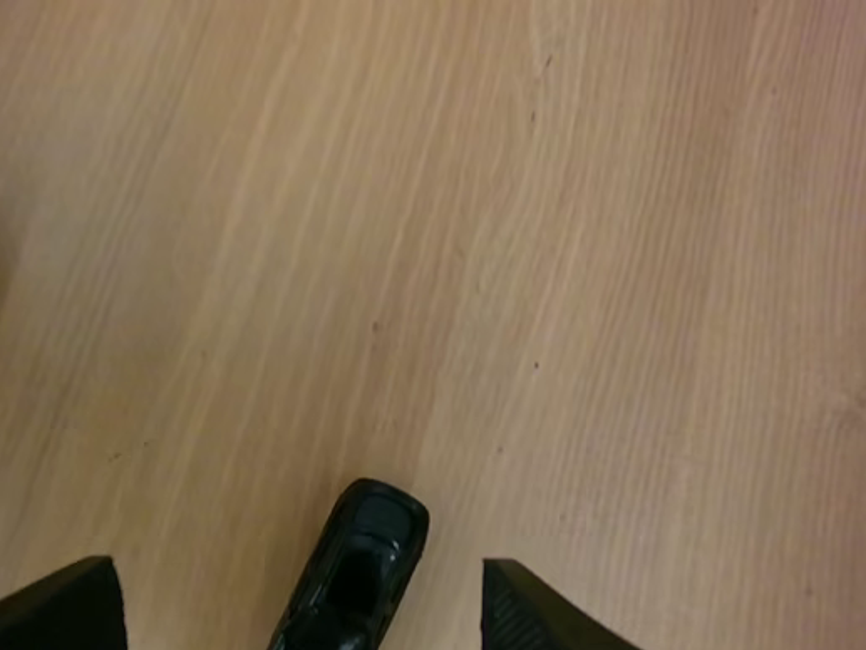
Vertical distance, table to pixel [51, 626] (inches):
4
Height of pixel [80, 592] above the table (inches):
4
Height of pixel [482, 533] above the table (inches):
0
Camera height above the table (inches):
8
